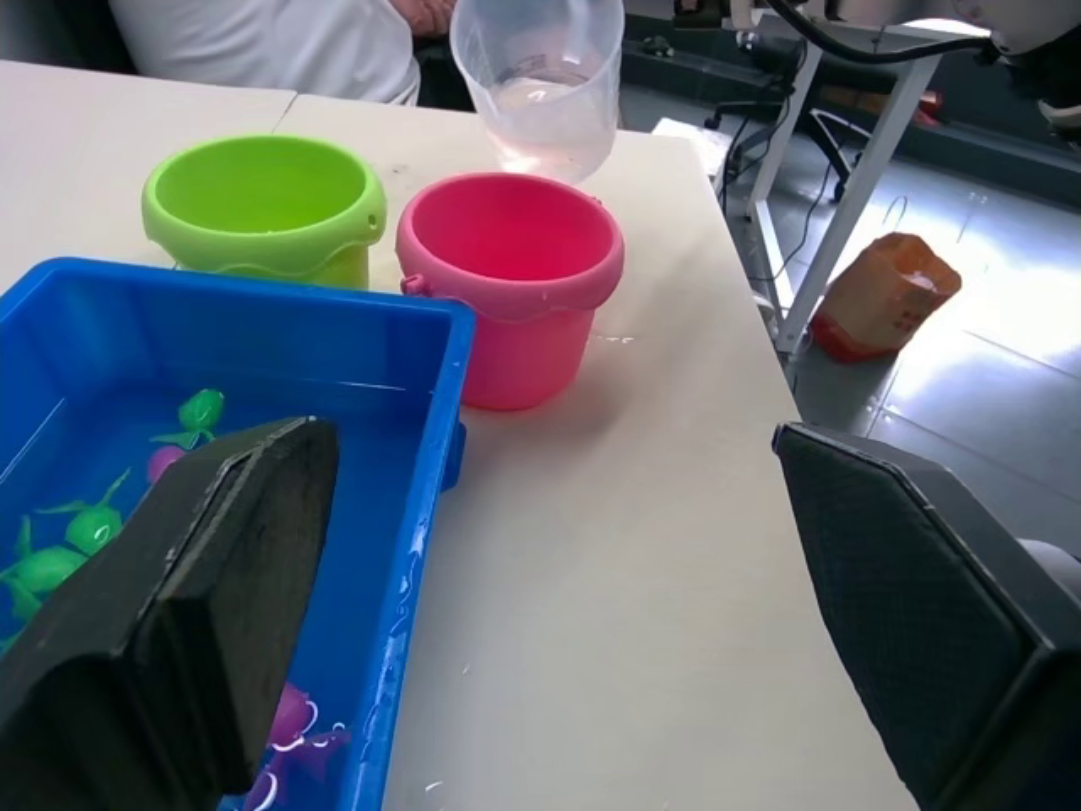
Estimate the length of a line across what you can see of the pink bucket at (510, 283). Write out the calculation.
Actual size: about 14.1 cm
Endpoints: (510, 174), (510, 409)
Apparent size = 409 - 174 = 235 px
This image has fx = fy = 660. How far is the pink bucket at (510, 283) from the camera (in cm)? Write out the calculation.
Distance = focal length * actual size / apparent size = 660 * 14.1 / 235 = 39.6 cm
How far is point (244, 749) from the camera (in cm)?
6.7
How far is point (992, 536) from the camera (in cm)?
6.5
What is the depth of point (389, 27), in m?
0.866
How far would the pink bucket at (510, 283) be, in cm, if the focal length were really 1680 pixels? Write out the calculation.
Distance = focal length * actual size / apparent size = 1680 * 14.1 / 235 = 100.8 cm
